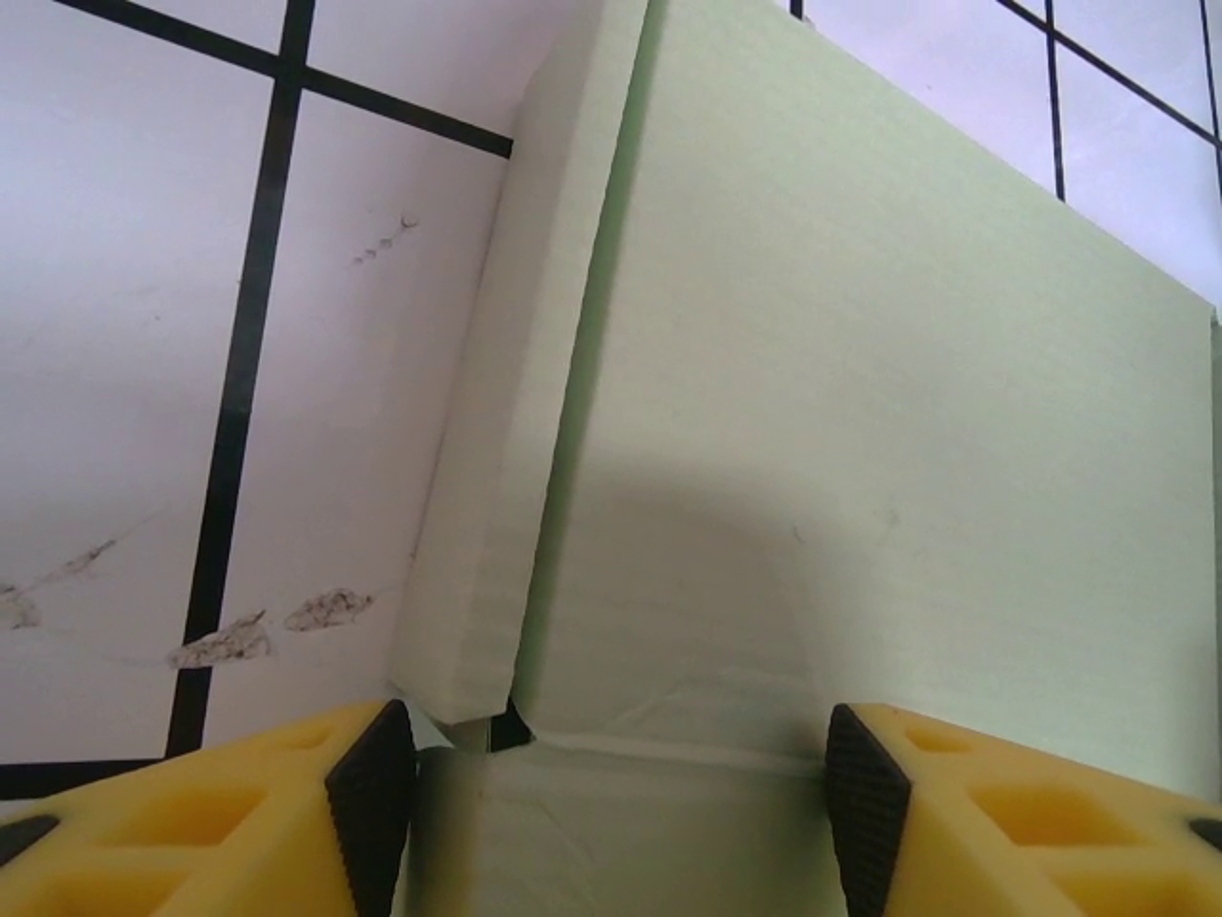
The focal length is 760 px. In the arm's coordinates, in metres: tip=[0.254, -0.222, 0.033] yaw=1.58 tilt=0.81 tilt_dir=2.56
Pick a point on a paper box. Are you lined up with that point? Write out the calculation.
Paper box: pixel (829, 421)
Going straight down, the gripper lands at: (618, 738)
Gap right in the image ≈ 0.026 m
Gap up in the image ≈ 0.042 m
Image right, in the arm's axes = (cos(yaw), sin(yaw)) = (cos(1.58), sin(1.58)) = (-0.009, 1.000)
Image up, in the arm's axes = (-sin(yaw), cos(yaw)) = (-1.000, -0.009)
Move = gap right × image right + gap up × image up = 0.026 × (-0.009, 1.000) + 0.042 × (-1.000, -0.009) = (-0.042, 0.026) m
Goal = tip + move = (0.254, -0.222) + (-0.042, 0.026) = (0.212, -0.196) m
Length of the move = √((-0.042)² + 0.026²) = 0.049 m
Lined up (within 0.02 m)? 0.049 ≥ 0.02, so no
